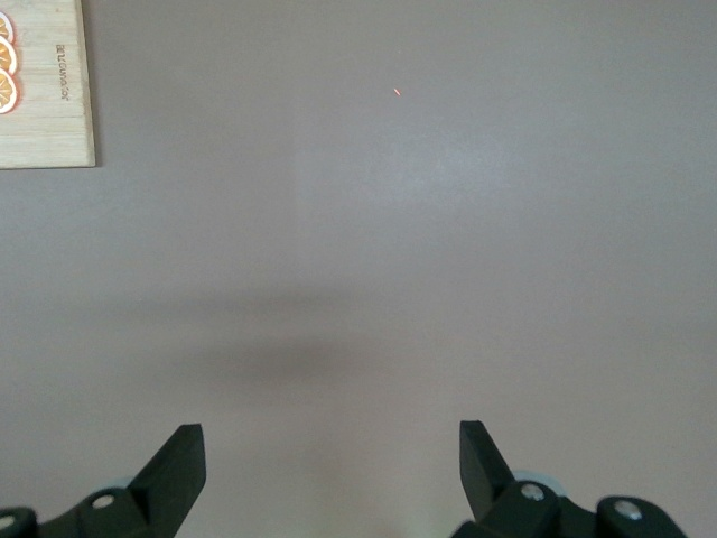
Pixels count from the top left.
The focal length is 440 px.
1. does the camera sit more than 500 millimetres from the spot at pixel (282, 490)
yep
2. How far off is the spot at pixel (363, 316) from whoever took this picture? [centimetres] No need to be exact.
61
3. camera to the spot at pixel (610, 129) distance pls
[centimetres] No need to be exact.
58
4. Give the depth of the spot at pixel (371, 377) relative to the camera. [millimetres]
624
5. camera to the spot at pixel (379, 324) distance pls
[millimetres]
615
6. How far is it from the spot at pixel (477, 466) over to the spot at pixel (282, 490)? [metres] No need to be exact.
0.61
